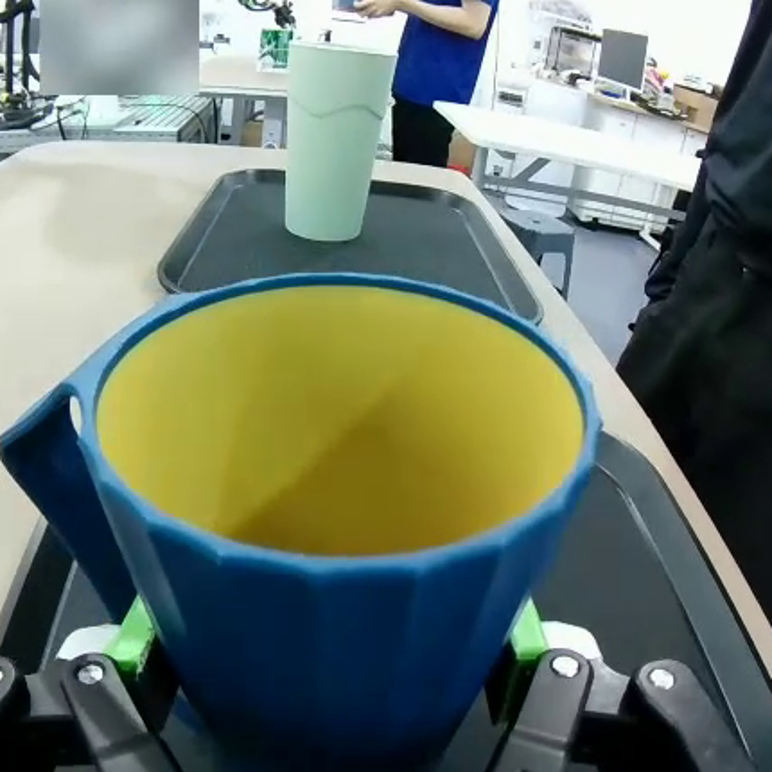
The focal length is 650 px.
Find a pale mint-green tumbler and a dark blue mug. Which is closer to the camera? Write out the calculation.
Pale mint-green tumbler: at (338, 85), depth ≈ 45.2 cm
Dark blue mug: at (325, 467), depth ≈ 13.7 cm
Comparison: 13.7 < 45.2
Closer to the camera: dark blue mug
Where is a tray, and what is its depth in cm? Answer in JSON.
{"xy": [426, 234], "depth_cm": 57.1}
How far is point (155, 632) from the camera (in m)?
0.102
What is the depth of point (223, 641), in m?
0.078
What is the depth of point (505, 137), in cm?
121.6
